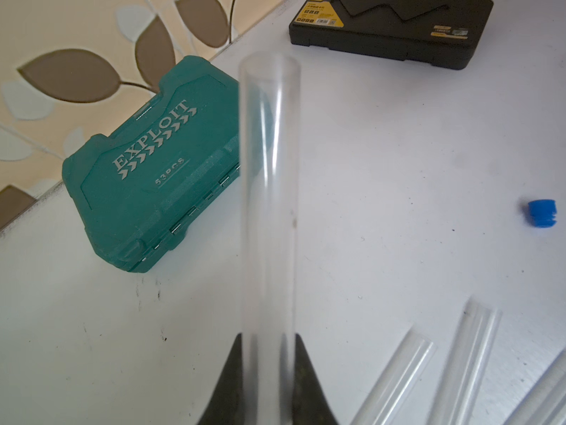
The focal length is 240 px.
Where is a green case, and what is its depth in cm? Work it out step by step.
Location: (157, 165)
Endpoints: (86, 235), (238, 93)
Size in the image = sqrt((238 - 86)^2 + (235 - 93)^2) = 208 px
Actual size: about 22.2 cm
Distance = focal length * actual size / size in the image = 240 * 22.2 / 208 = 25.6 cm
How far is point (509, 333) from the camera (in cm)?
18.3
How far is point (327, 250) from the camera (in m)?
0.239
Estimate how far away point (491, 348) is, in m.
0.182
